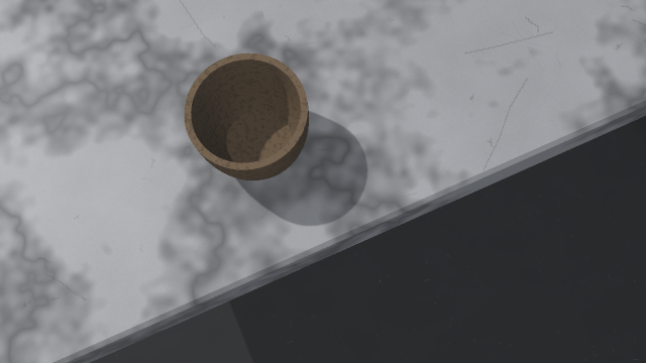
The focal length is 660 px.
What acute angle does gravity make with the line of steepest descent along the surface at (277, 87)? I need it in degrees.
10
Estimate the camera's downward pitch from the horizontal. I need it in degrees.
75
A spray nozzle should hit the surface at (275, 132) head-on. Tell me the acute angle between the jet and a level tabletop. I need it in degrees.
90
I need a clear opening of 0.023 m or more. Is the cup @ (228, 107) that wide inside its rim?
Yes.
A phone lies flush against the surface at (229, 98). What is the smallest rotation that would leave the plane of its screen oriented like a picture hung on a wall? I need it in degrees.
15
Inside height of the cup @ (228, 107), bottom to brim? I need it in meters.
0.037
